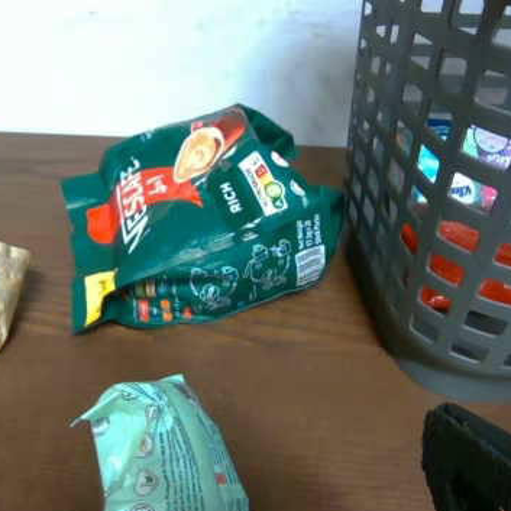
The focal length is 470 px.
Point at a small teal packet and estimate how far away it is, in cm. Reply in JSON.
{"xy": [170, 479], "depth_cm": 20.1}
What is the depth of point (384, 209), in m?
0.301
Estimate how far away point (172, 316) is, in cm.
33.3
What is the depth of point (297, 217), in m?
0.313
